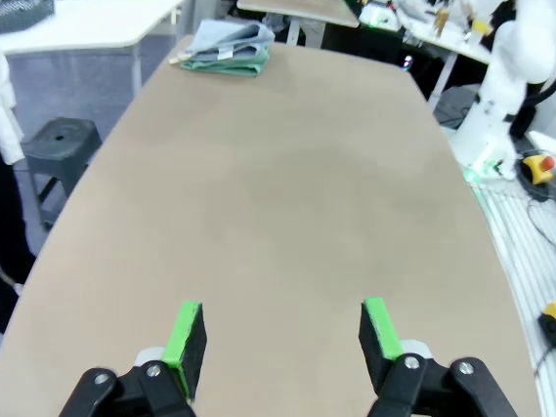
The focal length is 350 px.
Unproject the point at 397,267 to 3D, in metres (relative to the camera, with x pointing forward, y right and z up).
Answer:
(0.410, 0.145, -0.071)

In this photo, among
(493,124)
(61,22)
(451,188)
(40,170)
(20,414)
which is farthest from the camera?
(40,170)

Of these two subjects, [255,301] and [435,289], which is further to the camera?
[435,289]

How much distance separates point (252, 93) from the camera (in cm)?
64.7

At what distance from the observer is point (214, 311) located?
337mm

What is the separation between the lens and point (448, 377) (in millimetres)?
89

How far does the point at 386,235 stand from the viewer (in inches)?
17.40

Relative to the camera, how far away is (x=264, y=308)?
34.7cm

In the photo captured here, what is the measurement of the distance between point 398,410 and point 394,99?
2.469ft

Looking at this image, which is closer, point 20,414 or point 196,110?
point 20,414

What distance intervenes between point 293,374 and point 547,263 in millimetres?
713

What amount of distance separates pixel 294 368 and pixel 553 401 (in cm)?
52.0

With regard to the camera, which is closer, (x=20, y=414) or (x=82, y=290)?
(x=20, y=414)

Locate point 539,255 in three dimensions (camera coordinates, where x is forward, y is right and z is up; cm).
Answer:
(66.8, 61.5, -10.6)

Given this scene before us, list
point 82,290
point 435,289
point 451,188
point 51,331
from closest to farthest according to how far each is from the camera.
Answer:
point 51,331, point 82,290, point 435,289, point 451,188

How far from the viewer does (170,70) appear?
68.0 cm

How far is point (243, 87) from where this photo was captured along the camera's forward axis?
0.661 metres

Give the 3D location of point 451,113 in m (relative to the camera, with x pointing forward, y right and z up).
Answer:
(2.606, 1.425, 0.787)

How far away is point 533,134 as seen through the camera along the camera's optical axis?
1.027 m

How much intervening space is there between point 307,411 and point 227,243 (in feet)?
0.661

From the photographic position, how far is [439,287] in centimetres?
39.5

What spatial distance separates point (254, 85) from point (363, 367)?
1.801ft

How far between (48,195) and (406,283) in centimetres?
161.2
